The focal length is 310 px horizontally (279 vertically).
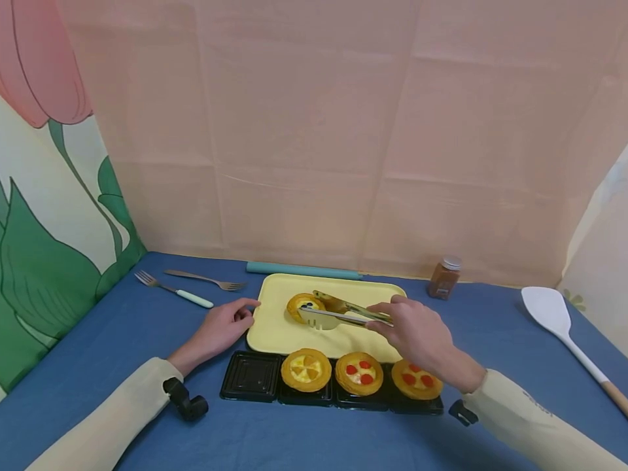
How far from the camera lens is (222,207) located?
0.656 meters

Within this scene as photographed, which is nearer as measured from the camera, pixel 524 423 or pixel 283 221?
pixel 524 423

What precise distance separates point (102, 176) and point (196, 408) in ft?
1.573

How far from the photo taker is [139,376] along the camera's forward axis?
39.7 centimetres

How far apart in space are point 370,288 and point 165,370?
42.8 centimetres

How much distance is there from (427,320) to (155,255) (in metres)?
0.617

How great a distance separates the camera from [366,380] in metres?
0.459

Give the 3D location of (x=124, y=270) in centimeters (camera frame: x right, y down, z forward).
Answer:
(-39.7, 8.2, 66.1)

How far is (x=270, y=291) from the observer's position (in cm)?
64.6

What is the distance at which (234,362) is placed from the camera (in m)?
0.493

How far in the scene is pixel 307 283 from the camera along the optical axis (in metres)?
0.685

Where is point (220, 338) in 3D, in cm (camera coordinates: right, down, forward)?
(-14.1, 17.3, 47.3)

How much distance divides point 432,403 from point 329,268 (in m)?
0.364

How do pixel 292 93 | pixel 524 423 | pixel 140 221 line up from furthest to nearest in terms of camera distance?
pixel 140 221, pixel 292 93, pixel 524 423

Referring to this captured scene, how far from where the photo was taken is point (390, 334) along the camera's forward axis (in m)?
0.438

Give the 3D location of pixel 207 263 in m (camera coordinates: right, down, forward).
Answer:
(-0.248, 0.072, 0.728)

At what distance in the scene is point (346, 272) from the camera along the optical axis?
73.1 cm

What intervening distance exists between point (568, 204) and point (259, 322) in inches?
27.28

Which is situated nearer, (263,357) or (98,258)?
(263,357)

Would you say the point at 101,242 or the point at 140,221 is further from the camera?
the point at 140,221

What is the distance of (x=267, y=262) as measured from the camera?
2.388 feet

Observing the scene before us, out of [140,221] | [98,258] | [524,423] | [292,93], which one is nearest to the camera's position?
[524,423]

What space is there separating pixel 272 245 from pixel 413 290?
34.3 centimetres
